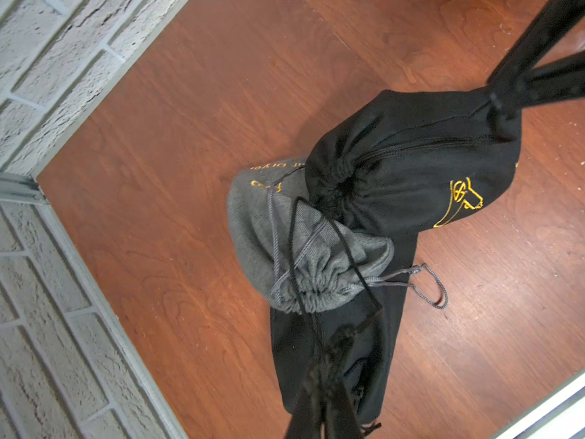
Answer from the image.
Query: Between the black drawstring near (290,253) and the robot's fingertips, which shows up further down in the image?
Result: the robot's fingertips
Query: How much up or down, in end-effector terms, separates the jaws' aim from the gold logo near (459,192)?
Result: 0.012 meters up
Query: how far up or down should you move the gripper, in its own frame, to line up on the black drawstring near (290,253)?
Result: 0.022 meters down
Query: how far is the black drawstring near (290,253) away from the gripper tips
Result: 0.115 meters
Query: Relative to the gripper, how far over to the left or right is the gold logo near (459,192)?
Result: 0.123 meters right
